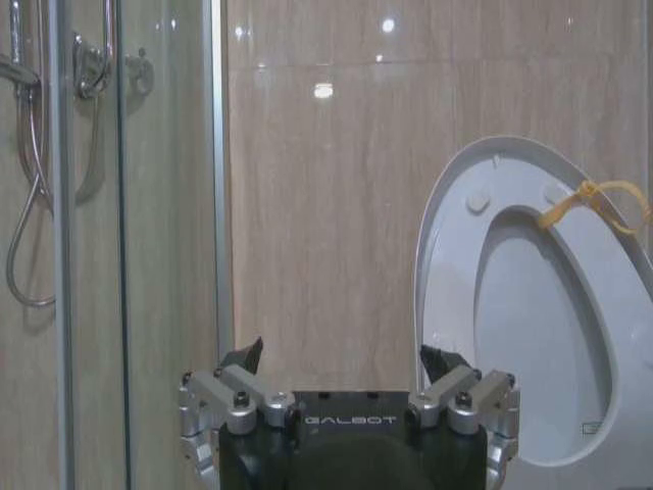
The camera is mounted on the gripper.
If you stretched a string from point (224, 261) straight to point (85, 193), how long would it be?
About 41.2 centimeters.
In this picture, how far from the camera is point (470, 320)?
About 51.9 centimeters.
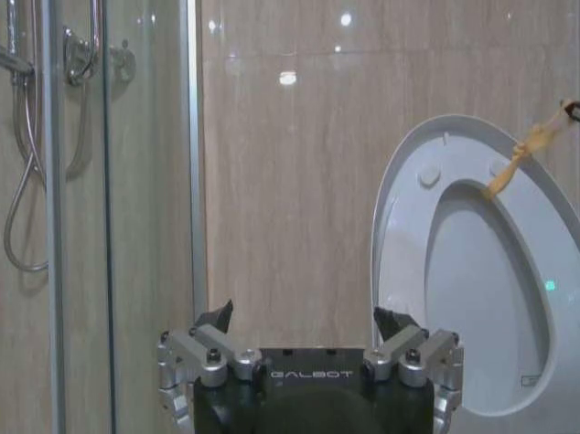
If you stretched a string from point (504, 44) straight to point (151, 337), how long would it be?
About 107.4 centimeters.
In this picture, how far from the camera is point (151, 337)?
About 63.4 centimeters.
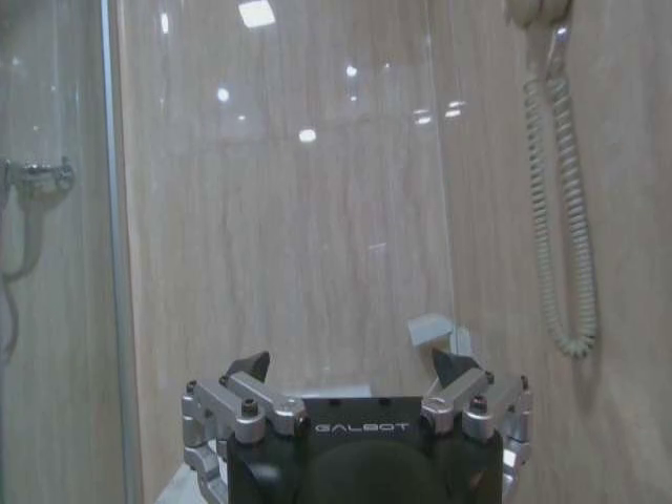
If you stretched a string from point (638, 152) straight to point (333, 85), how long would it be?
About 90.1 centimeters.
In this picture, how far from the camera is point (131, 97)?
About 115.9 centimeters.
